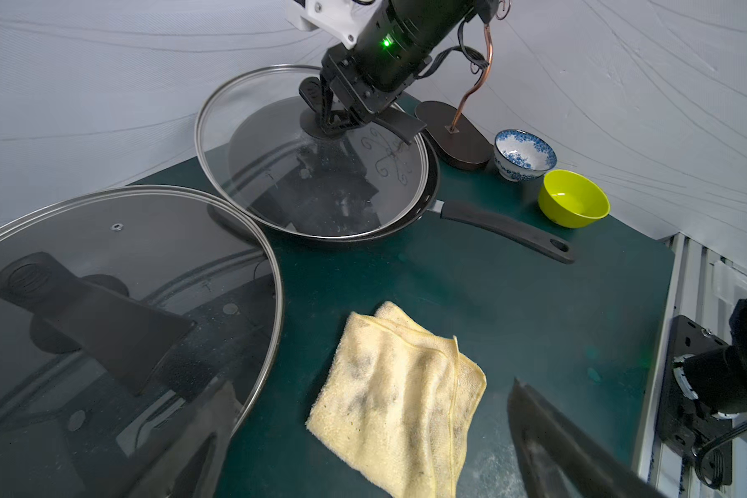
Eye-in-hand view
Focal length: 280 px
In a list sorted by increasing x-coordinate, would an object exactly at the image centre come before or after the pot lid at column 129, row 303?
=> after
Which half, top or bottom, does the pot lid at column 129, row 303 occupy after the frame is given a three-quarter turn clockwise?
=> bottom
